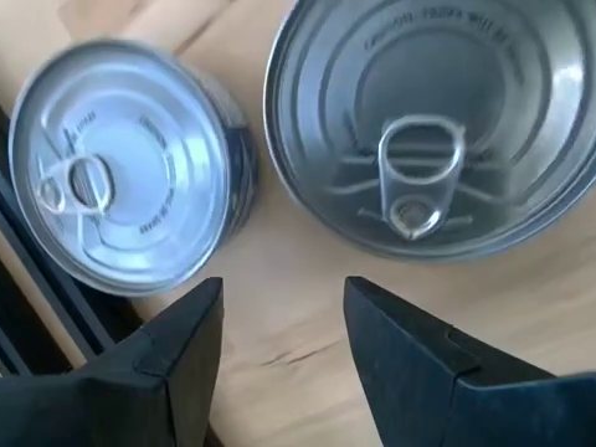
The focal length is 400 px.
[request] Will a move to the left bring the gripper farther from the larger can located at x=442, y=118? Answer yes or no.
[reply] yes
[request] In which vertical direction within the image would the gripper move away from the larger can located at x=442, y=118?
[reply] down
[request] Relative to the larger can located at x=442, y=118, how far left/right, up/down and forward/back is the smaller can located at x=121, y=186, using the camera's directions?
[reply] left 3.6 in / down 0.5 in / forward 1.4 in
